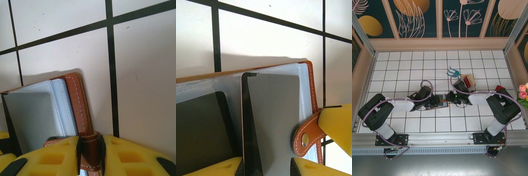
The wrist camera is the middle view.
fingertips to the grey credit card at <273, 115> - 3.0 centimetres.
